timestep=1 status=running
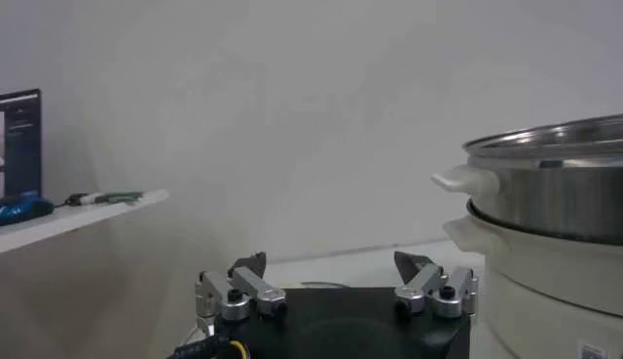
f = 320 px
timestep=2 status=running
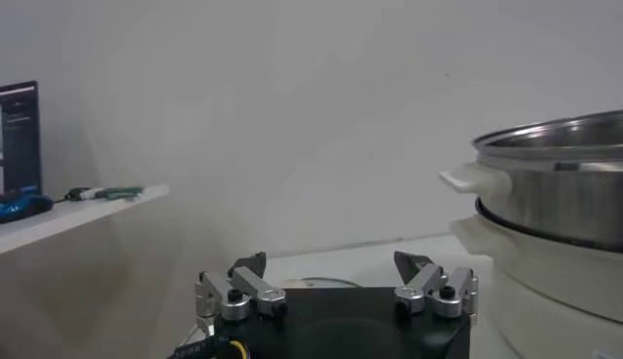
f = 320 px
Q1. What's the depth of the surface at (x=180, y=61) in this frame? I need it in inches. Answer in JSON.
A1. {"answer_in": 26.5}

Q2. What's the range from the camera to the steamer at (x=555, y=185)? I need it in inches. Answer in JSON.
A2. {"answer_in": 9.2}

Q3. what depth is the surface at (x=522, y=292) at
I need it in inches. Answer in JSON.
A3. {"answer_in": 11.3}

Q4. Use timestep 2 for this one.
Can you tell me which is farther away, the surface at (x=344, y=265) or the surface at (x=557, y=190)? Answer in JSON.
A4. {"answer": "surface at (x=344, y=265)"}

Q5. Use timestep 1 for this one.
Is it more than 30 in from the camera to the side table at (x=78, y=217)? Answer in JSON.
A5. {"answer": false}

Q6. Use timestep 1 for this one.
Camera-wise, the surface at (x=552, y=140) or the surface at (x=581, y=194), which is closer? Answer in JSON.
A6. {"answer": "surface at (x=581, y=194)"}

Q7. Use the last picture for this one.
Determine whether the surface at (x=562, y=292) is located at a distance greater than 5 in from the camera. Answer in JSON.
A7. {"answer": true}

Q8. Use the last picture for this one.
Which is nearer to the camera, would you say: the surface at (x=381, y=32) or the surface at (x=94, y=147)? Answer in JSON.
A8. {"answer": "surface at (x=381, y=32)"}

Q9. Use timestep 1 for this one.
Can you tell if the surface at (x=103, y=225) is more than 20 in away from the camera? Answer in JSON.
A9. {"answer": true}

